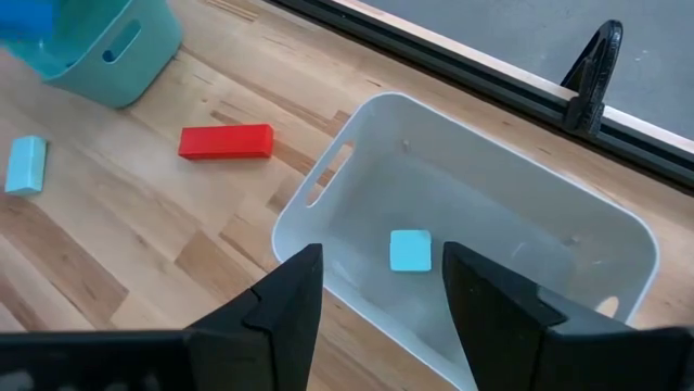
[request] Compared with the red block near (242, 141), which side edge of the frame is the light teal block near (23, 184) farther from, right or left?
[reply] right
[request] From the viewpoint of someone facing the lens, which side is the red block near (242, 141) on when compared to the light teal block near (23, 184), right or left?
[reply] left
